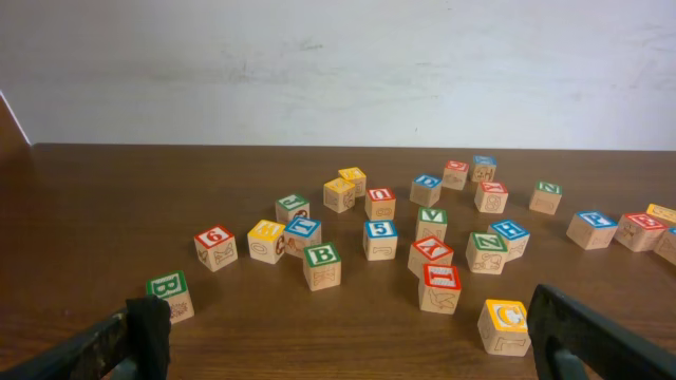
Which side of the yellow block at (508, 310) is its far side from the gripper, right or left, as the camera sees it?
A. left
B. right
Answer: B
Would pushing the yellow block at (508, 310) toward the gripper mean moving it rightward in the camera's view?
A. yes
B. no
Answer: B
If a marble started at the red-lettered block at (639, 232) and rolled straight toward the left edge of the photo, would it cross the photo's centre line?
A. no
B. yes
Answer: B
